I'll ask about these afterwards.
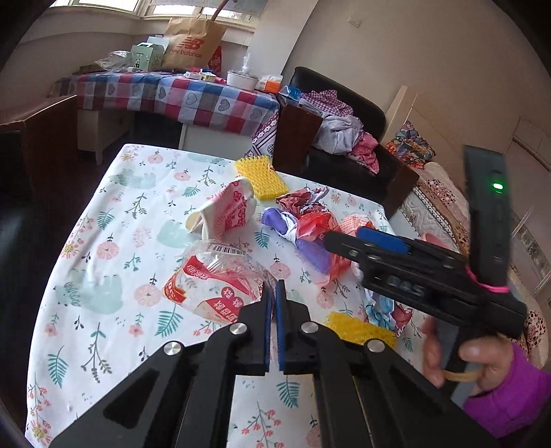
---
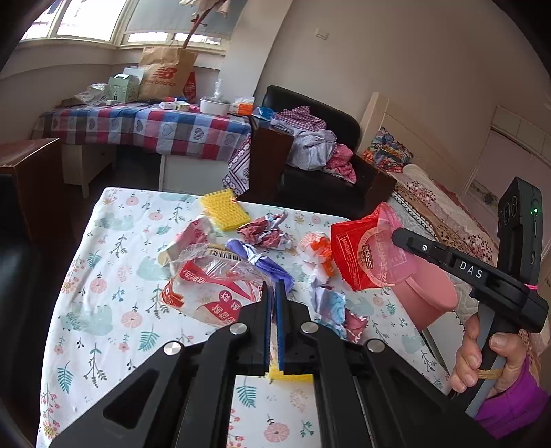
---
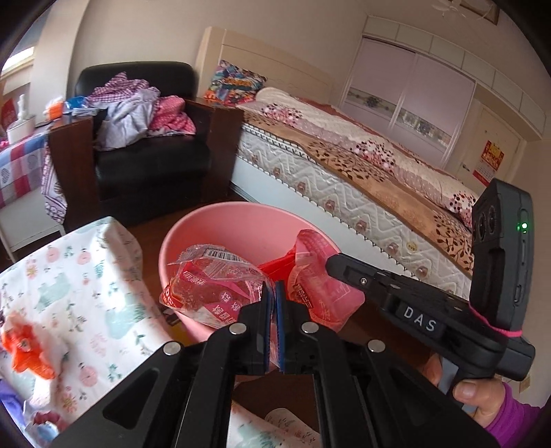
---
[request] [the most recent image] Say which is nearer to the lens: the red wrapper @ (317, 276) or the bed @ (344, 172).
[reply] The red wrapper
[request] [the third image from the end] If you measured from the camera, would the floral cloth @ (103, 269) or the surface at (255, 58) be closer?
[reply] The floral cloth @ (103, 269)
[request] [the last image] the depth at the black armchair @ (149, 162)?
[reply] 737 mm
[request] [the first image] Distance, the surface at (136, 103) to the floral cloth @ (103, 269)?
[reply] 971 mm
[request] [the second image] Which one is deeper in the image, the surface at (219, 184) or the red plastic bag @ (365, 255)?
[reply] The surface at (219, 184)
